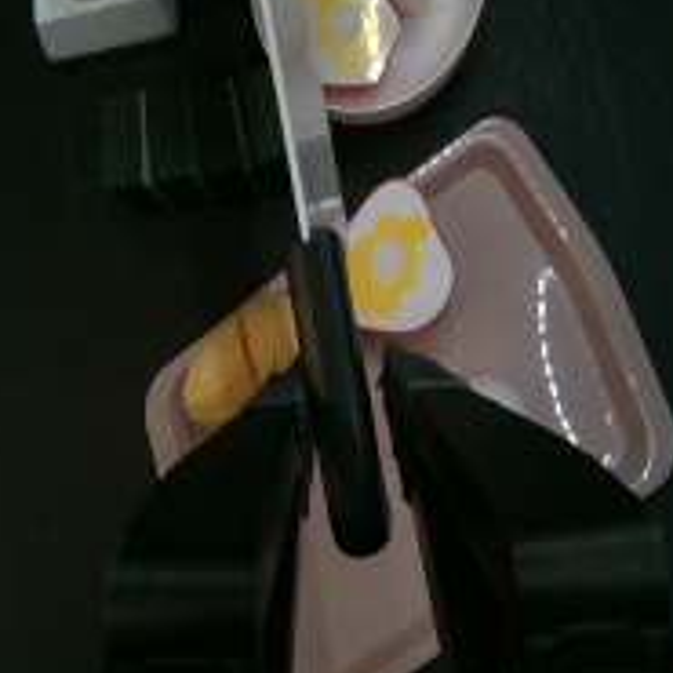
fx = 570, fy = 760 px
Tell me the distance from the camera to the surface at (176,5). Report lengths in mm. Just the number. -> 304
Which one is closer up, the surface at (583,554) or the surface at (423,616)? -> surface at (583,554)
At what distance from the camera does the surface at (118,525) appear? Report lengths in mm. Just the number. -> 276
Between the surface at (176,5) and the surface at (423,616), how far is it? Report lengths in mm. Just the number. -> 265
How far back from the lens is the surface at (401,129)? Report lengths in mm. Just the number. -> 279
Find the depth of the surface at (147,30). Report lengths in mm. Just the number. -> 297
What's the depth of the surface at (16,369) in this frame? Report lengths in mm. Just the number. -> 294
